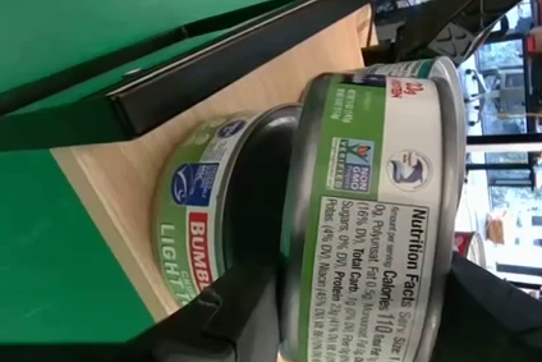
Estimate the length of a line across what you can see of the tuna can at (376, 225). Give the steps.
Real size ≈ 3.5 cm
Edge pixels: (284, 212), (453, 236)
Size in pixels = √((453 - 284)² + (236 - 212)²) = 171 px
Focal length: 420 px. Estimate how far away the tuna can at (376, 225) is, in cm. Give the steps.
Distance from the camera = focal length · real size / size in pixels = 420 · 3.5 / 171 = 8.6 cm
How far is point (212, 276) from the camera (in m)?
0.123
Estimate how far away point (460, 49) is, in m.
0.428
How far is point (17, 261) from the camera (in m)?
0.234
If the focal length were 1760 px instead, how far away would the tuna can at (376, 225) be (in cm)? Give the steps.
Distance from the camera = focal length · real size / size in pixels = 1760 · 3.5 / 171 = 36.0 cm
